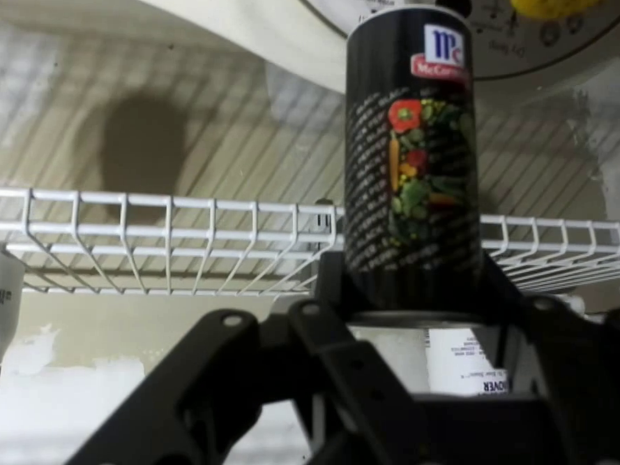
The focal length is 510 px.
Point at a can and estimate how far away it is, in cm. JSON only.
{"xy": [413, 165], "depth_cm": 13.8}
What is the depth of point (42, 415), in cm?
53.5
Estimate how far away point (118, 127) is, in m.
0.645
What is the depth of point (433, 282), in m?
0.131
